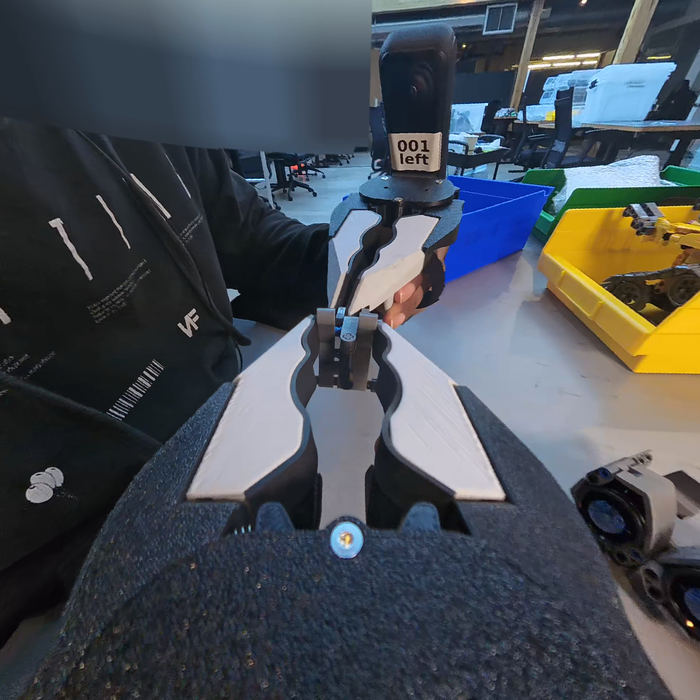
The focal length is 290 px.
**Question:** If you measured from the camera, would the surface at (4, 344) or the surface at (539, 154) be closer?
**Answer:** surface at (4, 344)

**Question:** Nearer to camera: the surface at (442, 525), or the surface at (149, 314)?
**Answer:** surface at (442, 525)

**Question:** distance from camera to the surface at (591, 502) in cm? Leave out the unit.
**Answer:** 16.8

**Question:** From the camera's point of view, is the surface at (608, 337) or the surface at (394, 394) farther away?
**Answer:** surface at (608, 337)

**Question:** Distance, the surface at (442, 525) to the surface at (591, 502) in cm? Leave out the unit.
**Answer:** 16.4

**Question:** The surface at (539, 154) from the surface at (149, 314), distance in cm? Leave out the unit.
**Answer:** 458.7

**Question:** how far apart the surface at (4, 344) and the surface at (608, 337)
In cm, please. Leave out the unit.
**Answer:** 46.7

